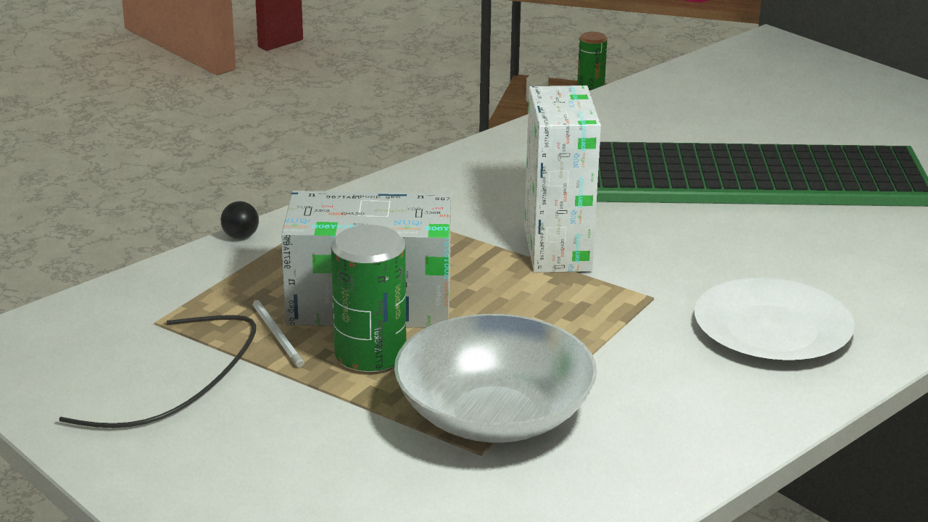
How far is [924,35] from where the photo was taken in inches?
81.24

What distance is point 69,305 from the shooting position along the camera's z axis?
1567mm

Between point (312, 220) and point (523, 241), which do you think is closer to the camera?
point (312, 220)

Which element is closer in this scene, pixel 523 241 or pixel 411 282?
pixel 411 282

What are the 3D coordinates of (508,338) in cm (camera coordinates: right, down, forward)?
(4.0, 7.0, 146.2)

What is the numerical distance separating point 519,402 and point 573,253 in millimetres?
247

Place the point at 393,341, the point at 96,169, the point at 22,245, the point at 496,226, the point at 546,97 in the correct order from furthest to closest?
the point at 96,169
the point at 22,245
the point at 496,226
the point at 546,97
the point at 393,341

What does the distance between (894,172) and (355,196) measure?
0.638 meters

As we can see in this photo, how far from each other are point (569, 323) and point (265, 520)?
395 mm

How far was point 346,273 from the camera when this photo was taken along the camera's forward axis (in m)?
1.415

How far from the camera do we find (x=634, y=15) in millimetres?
4363

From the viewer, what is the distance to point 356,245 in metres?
1.421

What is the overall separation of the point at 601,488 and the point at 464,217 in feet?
1.594

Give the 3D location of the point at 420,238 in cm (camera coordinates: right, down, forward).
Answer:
(-4.0, -2.1, 148.5)

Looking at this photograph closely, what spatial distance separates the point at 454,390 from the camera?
1.433 m

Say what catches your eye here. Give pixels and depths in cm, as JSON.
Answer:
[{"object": "box", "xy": [353, 209], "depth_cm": 152.9}, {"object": "keyboard", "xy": [760, 174], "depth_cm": 179.7}]

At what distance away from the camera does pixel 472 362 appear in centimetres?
145.5

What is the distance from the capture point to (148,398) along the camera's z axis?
4.692ft
